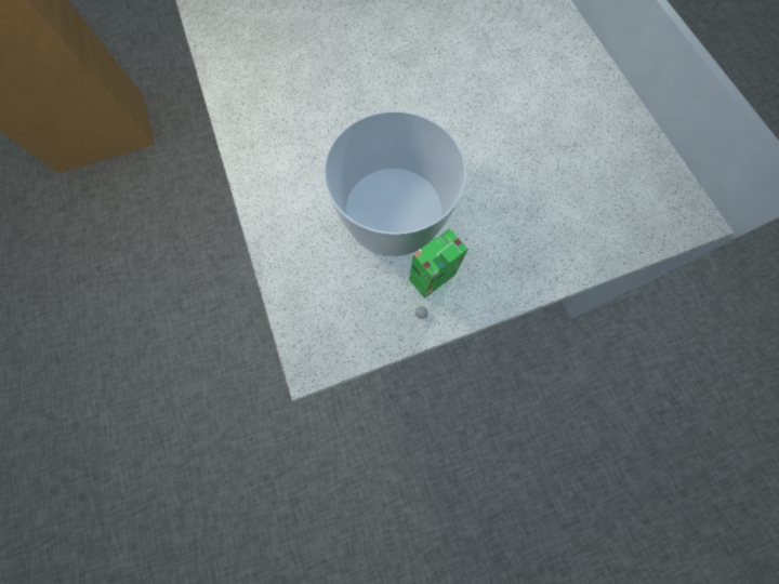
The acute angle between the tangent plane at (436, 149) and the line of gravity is 7 degrees.
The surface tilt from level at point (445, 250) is 0 degrees.
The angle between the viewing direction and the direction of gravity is 17 degrees.
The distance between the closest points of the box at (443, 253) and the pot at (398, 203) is 1.7 cm.
